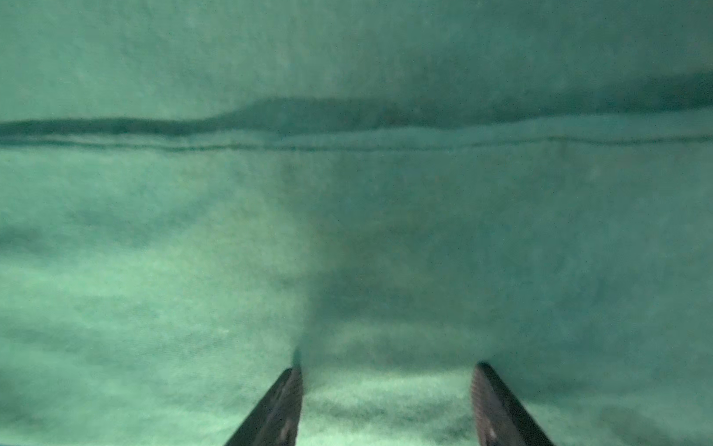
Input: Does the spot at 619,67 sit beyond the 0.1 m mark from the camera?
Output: no
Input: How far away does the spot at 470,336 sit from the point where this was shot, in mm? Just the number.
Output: 81
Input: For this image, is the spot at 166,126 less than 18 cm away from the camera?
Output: yes
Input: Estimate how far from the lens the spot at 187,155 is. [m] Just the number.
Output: 0.073
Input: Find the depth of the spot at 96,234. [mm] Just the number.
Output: 82
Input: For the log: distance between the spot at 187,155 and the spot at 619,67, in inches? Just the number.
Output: 3.8
